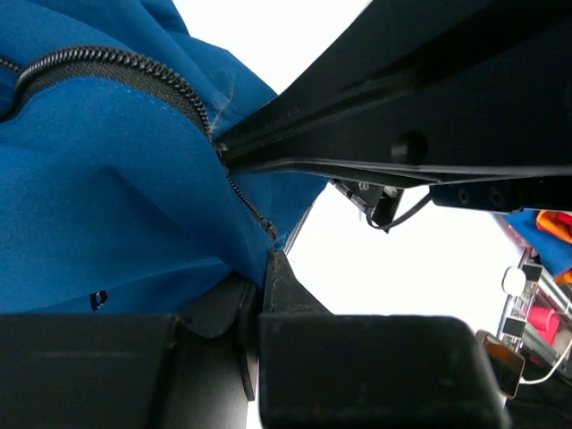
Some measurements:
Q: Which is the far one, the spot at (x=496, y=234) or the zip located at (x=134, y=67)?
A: Probably the spot at (x=496, y=234).
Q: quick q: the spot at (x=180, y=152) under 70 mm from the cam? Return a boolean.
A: False
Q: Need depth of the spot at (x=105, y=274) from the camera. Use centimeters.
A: Estimated at 12.1 cm.
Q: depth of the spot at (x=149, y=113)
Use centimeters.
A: Roughly 8.7 cm from the viewpoint.
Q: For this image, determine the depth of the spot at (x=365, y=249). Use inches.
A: About 16.1 in.
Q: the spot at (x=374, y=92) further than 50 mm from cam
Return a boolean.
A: True
